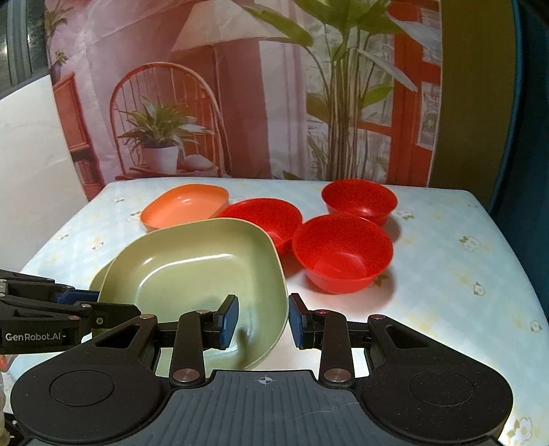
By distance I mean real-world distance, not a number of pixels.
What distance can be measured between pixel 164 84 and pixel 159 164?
25.0cm

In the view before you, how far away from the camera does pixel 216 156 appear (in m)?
0.66

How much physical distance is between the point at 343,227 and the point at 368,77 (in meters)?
0.35

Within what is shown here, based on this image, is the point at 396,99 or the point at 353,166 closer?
the point at 396,99

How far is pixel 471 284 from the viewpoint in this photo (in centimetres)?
26.0

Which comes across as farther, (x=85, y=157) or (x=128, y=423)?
(x=85, y=157)

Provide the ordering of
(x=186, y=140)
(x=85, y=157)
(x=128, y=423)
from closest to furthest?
(x=128, y=423), (x=186, y=140), (x=85, y=157)

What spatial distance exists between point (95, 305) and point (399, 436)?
184 millimetres

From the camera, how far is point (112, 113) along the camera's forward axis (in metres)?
0.65

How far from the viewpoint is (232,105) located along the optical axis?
0.55 metres

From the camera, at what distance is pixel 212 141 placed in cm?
63.1

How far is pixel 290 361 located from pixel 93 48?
948 millimetres

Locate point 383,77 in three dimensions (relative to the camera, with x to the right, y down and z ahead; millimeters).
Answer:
(248, -331, 407)

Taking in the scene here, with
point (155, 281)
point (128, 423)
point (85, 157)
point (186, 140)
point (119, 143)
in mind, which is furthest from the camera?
point (85, 157)

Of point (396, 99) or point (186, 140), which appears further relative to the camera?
point (186, 140)

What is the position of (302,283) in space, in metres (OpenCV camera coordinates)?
(0.049, 0.054, 0.312)

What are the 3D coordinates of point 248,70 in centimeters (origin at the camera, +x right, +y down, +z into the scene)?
(-3.1, -37.7, 48.6)

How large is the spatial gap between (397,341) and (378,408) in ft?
0.12

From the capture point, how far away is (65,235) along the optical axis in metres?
0.47

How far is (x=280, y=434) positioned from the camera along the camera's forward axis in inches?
1.54

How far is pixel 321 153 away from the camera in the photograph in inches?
22.30

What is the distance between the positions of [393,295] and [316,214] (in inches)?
7.77

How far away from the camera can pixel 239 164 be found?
25.90 inches
